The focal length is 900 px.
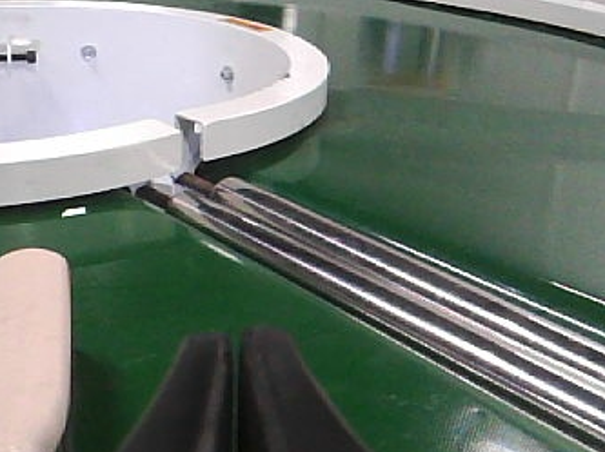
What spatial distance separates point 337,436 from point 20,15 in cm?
108.2

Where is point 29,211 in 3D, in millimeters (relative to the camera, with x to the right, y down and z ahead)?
(-185, -10, 598)

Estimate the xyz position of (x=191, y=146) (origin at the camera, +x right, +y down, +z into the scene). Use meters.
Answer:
(-0.084, -0.060, 0.672)

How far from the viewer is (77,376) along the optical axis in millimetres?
432

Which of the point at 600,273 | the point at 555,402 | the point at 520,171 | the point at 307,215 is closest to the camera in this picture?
the point at 555,402

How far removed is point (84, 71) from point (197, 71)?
153mm

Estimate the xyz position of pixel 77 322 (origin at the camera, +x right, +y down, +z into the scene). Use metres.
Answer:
(-0.120, 0.052, 0.476)

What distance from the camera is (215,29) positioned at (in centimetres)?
104.4

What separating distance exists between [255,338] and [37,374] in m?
0.238

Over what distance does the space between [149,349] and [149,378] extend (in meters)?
0.026

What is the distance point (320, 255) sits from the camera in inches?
22.57

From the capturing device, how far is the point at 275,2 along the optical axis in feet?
4.658

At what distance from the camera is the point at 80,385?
1.393 feet

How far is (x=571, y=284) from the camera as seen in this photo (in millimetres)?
568

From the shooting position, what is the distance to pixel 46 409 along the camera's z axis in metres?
0.310

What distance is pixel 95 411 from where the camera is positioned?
40.9cm

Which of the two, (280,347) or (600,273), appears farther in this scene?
(600,273)

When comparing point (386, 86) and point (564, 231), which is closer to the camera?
point (564, 231)

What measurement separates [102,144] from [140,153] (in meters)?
0.029

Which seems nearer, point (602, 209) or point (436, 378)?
point (436, 378)

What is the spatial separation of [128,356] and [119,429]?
0.058 m

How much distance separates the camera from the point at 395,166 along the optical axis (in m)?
0.740

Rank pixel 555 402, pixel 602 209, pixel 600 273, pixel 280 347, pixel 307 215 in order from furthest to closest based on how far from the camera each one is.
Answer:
pixel 602 209
pixel 307 215
pixel 600 273
pixel 555 402
pixel 280 347
